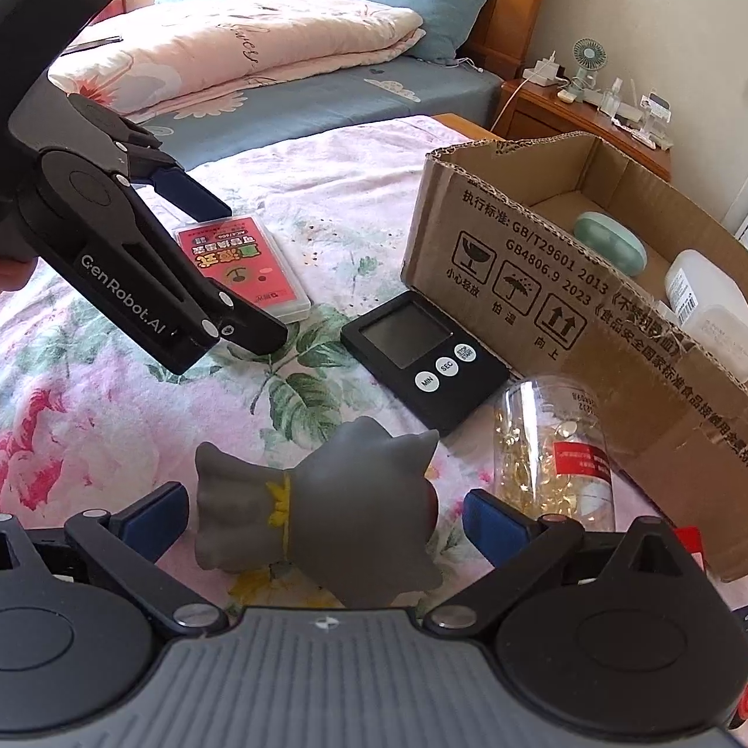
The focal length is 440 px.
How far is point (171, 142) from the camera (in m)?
0.493
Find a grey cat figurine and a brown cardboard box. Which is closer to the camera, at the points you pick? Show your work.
Grey cat figurine: at (352, 516), depth ≈ 11.5 cm
Brown cardboard box: at (522, 297), depth ≈ 17.3 cm
Comparison: 11.5 < 17.3
Closer to the camera: grey cat figurine
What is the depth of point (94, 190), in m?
0.114
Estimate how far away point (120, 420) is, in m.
0.171
